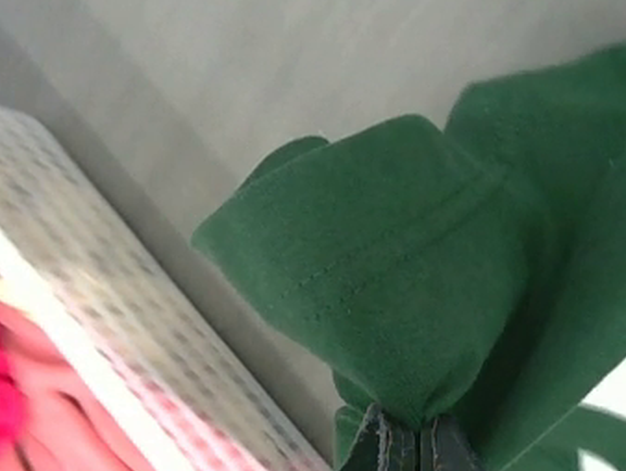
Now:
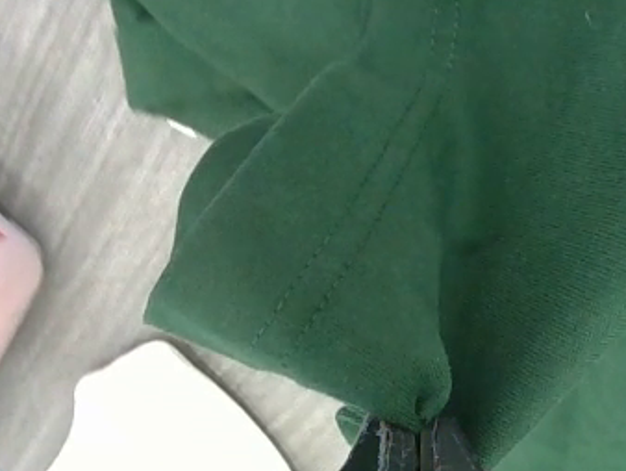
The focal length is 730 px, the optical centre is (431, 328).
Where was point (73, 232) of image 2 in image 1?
out of view
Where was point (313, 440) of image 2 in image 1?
out of view
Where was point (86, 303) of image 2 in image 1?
out of view
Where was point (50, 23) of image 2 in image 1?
hidden
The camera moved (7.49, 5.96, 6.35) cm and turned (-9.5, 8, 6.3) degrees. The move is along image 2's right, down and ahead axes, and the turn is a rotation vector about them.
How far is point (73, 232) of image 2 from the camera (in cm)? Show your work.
In image 1: out of view, so can't triangulate
Estimated depth ≈ 30.4 cm
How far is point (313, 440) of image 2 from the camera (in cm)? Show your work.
In image 1: out of view, so can't triangulate
Estimated depth ≈ 31.9 cm
